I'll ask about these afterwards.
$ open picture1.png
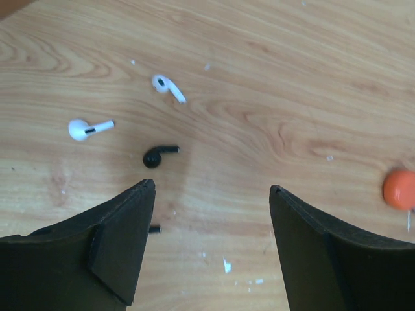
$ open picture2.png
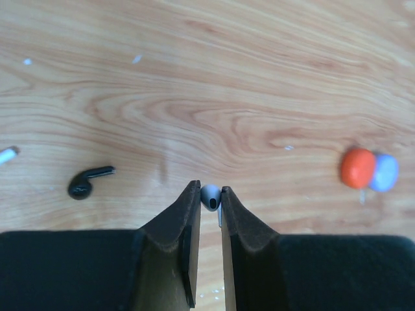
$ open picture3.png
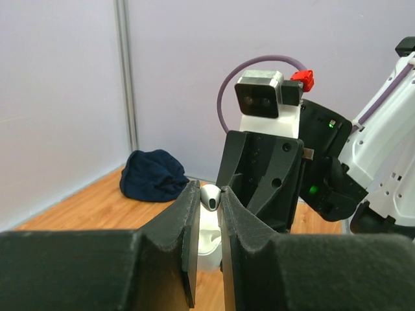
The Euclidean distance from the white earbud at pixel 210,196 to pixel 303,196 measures 227 mm.
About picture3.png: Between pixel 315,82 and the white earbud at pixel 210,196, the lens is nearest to the white earbud at pixel 210,196.
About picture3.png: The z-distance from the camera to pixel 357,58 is 612 mm.
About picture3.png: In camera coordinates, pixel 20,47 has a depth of 559 mm.
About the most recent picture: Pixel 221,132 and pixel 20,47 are 556 mm apart.
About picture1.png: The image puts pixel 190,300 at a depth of 238 mm.
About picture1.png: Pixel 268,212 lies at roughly 258 mm from the camera.
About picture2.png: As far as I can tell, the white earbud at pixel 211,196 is 138 mm from the camera.
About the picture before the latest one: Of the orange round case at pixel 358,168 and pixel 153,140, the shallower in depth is pixel 153,140.
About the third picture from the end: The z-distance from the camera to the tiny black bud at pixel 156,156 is 212 mm.
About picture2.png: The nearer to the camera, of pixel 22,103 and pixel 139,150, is pixel 22,103.
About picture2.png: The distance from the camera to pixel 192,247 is 89 mm.
